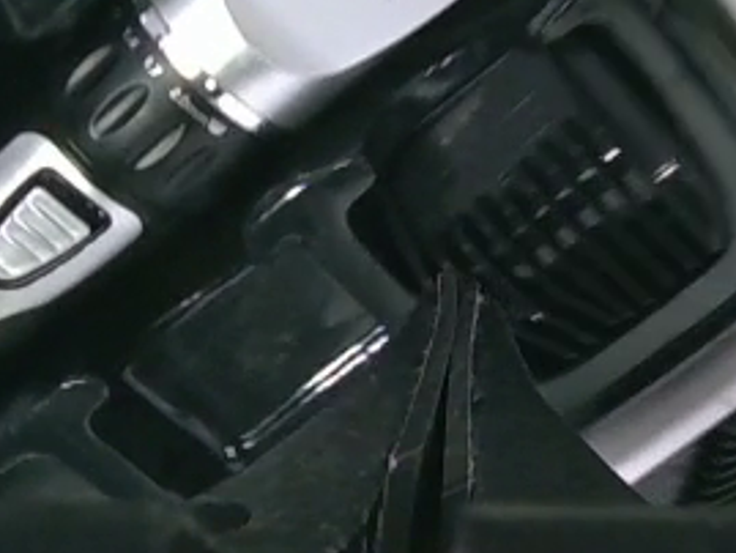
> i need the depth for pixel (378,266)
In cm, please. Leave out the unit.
18.2
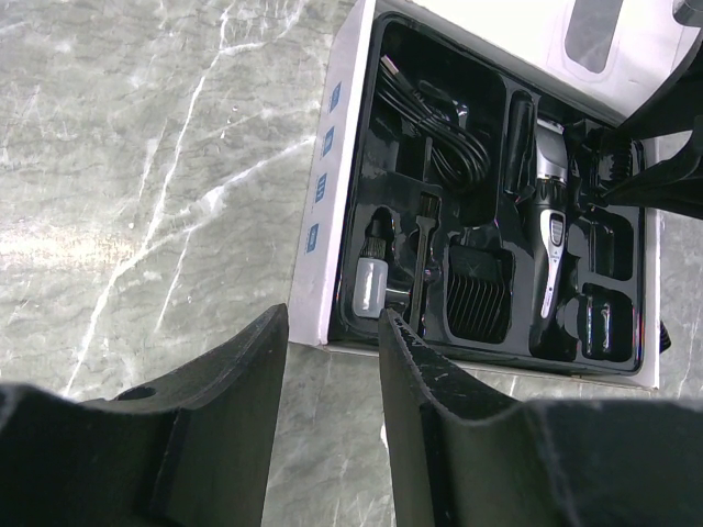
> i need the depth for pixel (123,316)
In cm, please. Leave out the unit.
22.6
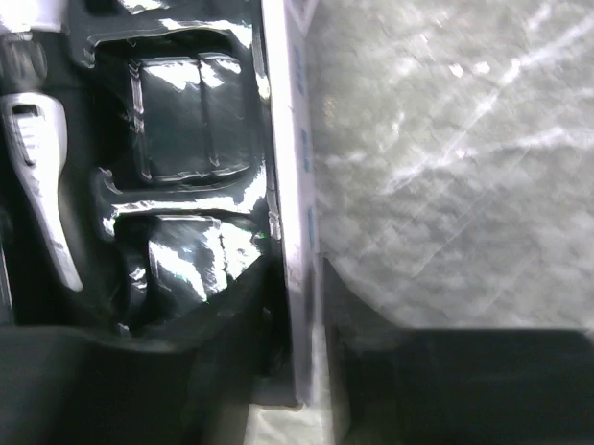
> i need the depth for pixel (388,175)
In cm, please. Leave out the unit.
17.1
